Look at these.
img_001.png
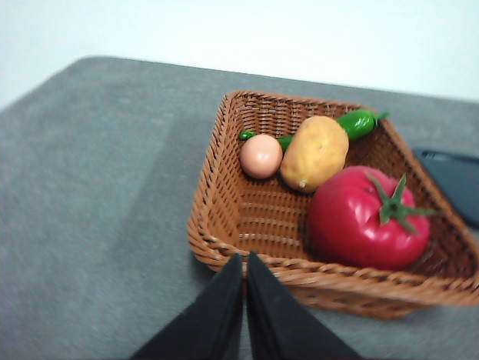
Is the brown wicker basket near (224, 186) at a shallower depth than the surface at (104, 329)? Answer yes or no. no
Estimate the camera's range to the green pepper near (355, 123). approx. 0.400 m
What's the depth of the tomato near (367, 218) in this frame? approx. 0.230 m
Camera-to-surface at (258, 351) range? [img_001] approx. 0.100 m
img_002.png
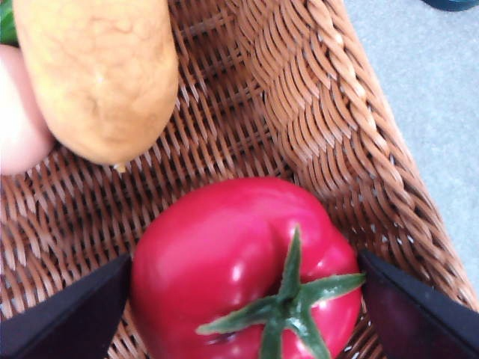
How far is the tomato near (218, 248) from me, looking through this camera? approx. 0.103 m
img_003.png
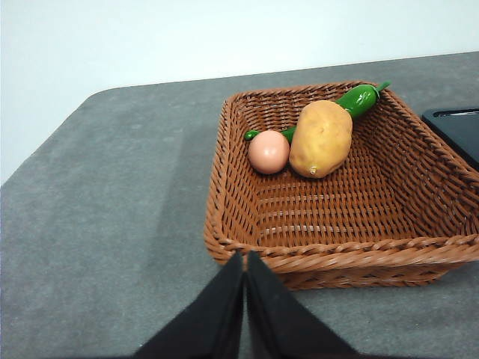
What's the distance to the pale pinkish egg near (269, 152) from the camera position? approx. 0.337 m
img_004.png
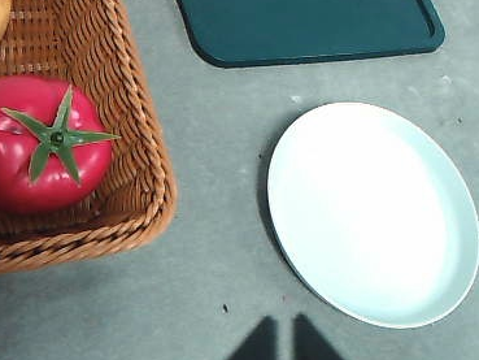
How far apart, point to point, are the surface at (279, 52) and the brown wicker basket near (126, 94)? approx. 0.177 m
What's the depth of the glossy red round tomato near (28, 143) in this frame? approx. 0.314 m
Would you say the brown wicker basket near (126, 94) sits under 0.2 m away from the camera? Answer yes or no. no
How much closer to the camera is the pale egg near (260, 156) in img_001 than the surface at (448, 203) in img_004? 0.149 m
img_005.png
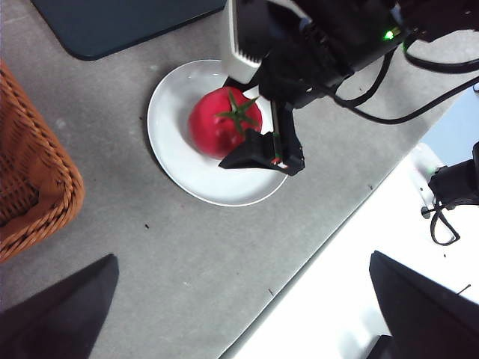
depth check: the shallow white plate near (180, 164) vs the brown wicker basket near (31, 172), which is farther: the shallow white plate
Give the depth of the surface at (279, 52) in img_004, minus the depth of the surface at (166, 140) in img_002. 0.323 m
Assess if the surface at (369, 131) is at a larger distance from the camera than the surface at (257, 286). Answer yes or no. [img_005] yes
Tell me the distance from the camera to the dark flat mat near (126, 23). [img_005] approx. 0.408 m
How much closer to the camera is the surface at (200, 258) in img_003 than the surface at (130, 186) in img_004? 0.076 m
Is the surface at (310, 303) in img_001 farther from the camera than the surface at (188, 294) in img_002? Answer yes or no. yes
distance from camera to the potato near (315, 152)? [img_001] approx. 0.317 m
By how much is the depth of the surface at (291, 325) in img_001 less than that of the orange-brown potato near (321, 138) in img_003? 0.233 m
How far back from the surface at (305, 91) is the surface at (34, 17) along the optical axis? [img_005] approx. 0.070 m
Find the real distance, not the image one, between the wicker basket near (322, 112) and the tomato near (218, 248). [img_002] approx. 0.074 m
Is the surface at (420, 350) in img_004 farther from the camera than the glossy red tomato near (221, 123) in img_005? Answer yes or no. yes
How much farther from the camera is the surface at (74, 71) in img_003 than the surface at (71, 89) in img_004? 0.351 m
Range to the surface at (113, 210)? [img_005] approx. 0.350 m
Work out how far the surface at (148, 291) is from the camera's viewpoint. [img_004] approx. 0.381 m
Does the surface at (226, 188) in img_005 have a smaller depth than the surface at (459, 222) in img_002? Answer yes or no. no
